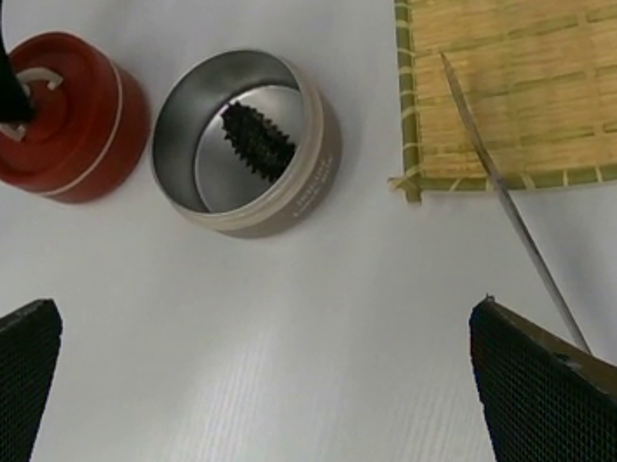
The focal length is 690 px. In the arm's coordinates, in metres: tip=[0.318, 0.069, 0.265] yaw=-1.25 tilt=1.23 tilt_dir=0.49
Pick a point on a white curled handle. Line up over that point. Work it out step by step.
White curled handle: at (39, 74)
Where the gripper would land: (466, 390)
Gap right in the picture ~ -0.262 m
Gap up in the picture ~ 0.218 m
Picture right, in the arm's axes = (cos(yaw), sin(yaw)) = (cos(-1.25), sin(-1.25)) = (0.315, -0.949)
Picture up, in the arm's axes = (-sin(yaw), cos(yaw)) = (0.949, 0.315)
Move = gap right * picture right + gap up * picture up = -0.262 * (0.315, -0.949) + 0.218 * (0.949, 0.315) = (0.124, 0.317) m
New position = tip + move = (0.318, 0.069) + (0.124, 0.317) = (0.442, 0.386) m
Length of the move = sqrt(0.124**2 + 0.317**2) = 0.340 m
Lined up before moving (within 0.02 m)? 0.340 >= 0.02, so no
